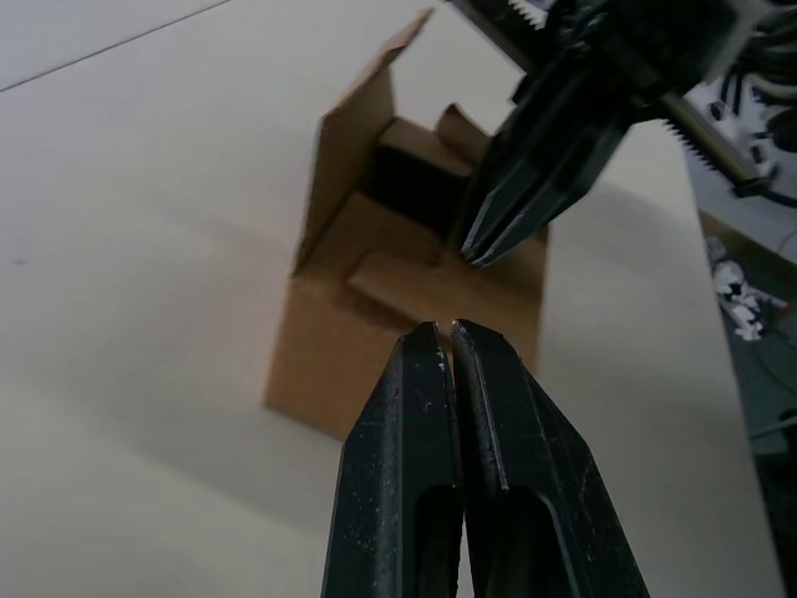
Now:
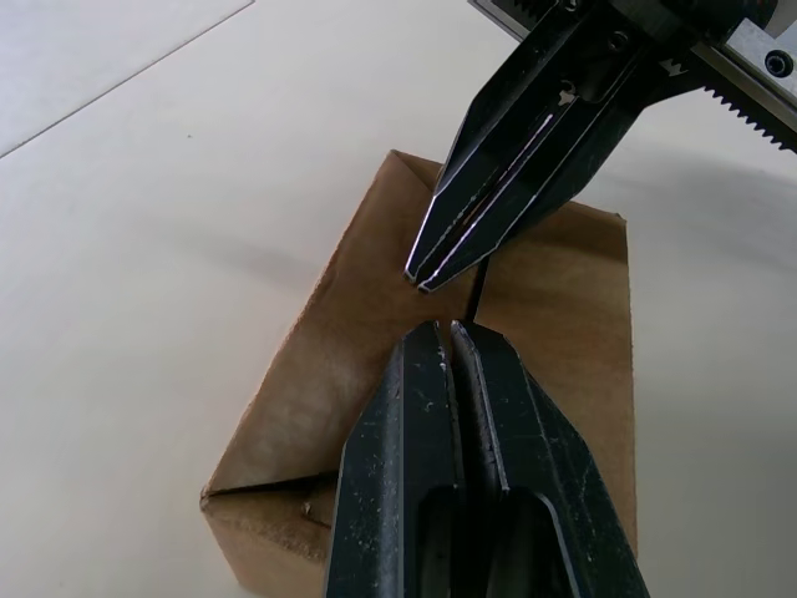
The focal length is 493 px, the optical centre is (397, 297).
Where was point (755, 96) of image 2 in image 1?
moved
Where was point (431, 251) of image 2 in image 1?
moved
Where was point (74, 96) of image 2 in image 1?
[120, 37]
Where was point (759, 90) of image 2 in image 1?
moved
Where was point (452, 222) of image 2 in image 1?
moved
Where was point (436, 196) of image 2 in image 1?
moved
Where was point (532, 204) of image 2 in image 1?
moved
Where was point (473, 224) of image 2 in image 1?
moved
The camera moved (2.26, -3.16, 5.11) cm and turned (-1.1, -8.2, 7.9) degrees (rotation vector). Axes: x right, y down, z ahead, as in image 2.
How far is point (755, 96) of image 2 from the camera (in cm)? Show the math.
Same point in image 1: it moved, so can't triangulate
Estimated depth: about 10.0 cm
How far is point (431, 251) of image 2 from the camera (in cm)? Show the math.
Same point in image 1: it moved, so can't triangulate
Estimated depth: about 10.6 cm
